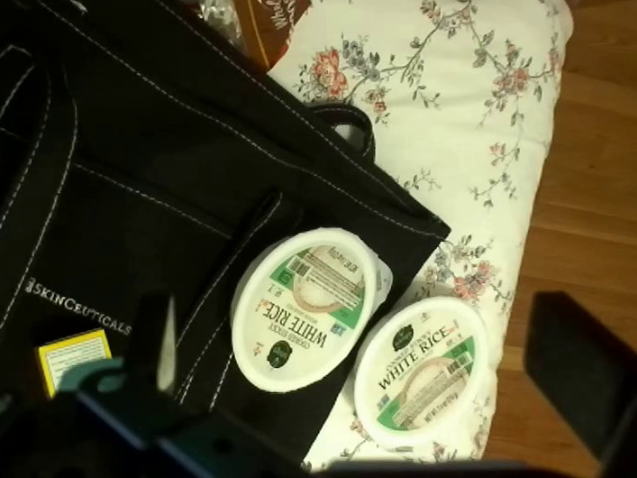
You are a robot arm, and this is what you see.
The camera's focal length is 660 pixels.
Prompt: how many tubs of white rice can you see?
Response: there are two tubs of white rice.

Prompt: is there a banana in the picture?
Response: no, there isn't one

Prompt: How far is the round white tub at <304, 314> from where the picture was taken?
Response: From where the picture was taken, the round white tub at <304, 314> is about 50.7 centimetres away.

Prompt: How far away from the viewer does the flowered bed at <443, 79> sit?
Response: The camera is separated from the flowered bed at <443, 79> by 54.7 centimetres.

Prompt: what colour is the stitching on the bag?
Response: white

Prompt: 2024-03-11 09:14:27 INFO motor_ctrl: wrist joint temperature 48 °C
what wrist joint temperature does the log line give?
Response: 48 °C

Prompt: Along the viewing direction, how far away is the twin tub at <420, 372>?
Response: The twin tub at <420, 372> is at a depth of 57.0 centimetres.

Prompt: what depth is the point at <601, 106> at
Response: From the look of it, the point at <601, 106> is 144.0 centimetres from the camera.

